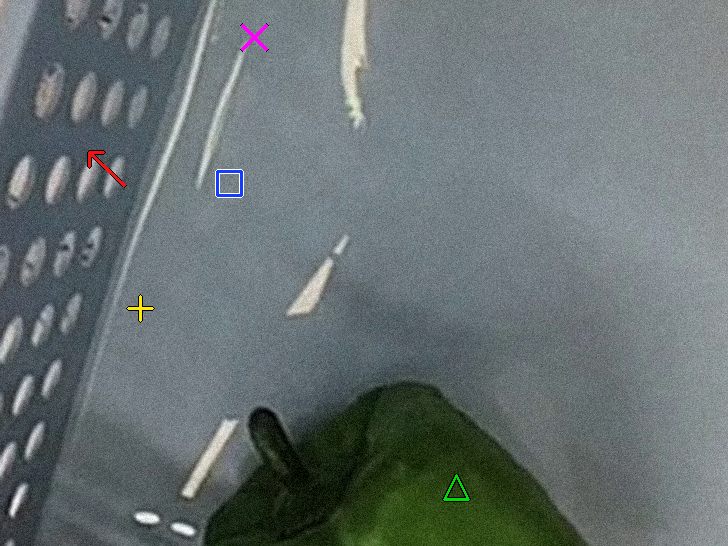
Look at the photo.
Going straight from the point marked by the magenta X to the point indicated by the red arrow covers 5 centimeters.
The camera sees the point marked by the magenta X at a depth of 21 centimeters.
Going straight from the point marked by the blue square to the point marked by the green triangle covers 9 centimeters.
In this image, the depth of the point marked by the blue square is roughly 21 centimeters.
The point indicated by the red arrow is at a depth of 17 centimeters.
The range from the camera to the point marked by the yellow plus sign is 22 centimeters.
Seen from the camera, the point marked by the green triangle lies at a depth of 16 centimeters.
